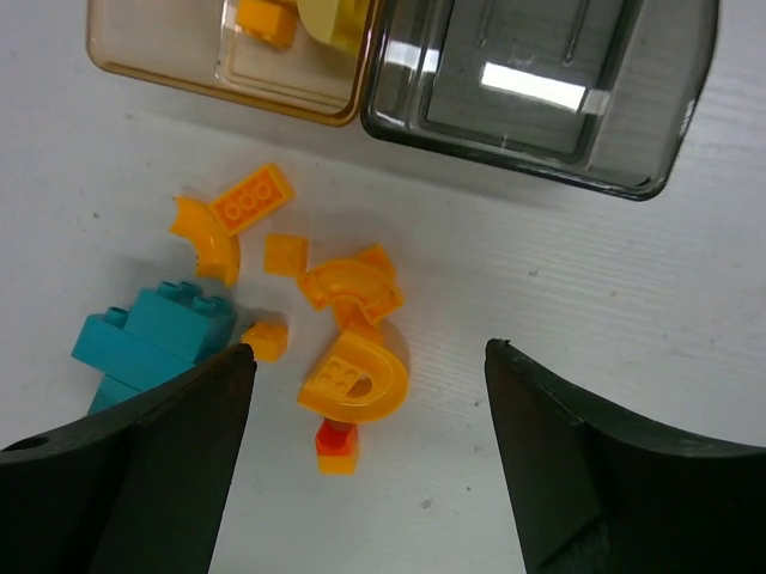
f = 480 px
Give me the fingertip distance to the orange curved lego at pixel x=195, y=224. [centimeters] 10.6
Determine whether the gripper is lined up with the small orange-red block at pixel x=265, y=191 to a tolerance of 2.5 centimeters. no
How far away along the pointing direction is the small orange-red block at pixel x=265, y=191 from the gripper fingertips (centimeters)? 7.4
